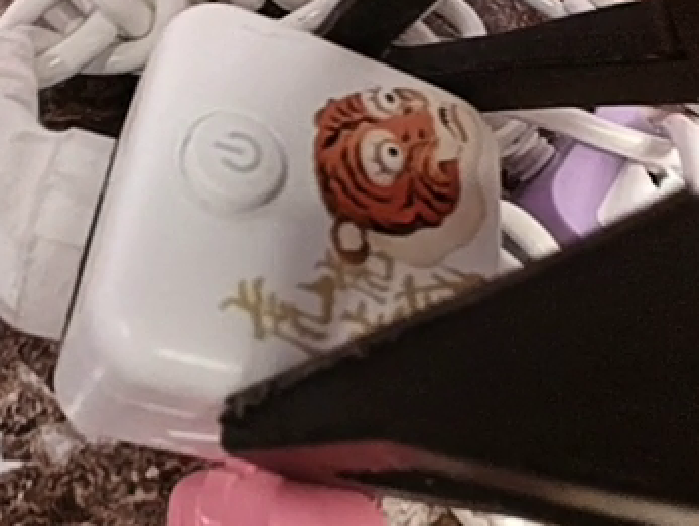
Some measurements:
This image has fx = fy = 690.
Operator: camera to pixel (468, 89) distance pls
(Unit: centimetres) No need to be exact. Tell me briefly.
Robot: Along the camera's viewing axis, pixel (468, 89) is 11 centimetres out.
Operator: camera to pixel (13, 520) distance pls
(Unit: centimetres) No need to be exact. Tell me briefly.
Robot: Along the camera's viewing axis, pixel (13, 520) is 13 centimetres out.
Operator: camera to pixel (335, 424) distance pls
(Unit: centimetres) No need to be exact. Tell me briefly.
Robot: Along the camera's viewing axis, pixel (335, 424) is 6 centimetres out.
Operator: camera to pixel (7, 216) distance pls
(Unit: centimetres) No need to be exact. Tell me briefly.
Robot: Along the camera's viewing axis, pixel (7, 216) is 10 centimetres out.
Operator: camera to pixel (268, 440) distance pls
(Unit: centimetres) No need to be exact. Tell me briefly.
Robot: Along the camera's viewing axis, pixel (268, 440) is 7 centimetres out.
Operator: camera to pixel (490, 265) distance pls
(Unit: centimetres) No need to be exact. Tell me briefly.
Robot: Along the camera's viewing axis, pixel (490, 265) is 10 centimetres out.
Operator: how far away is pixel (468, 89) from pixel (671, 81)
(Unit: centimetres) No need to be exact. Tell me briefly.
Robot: From pixel (671, 81) to pixel (468, 89) it is 3 centimetres.
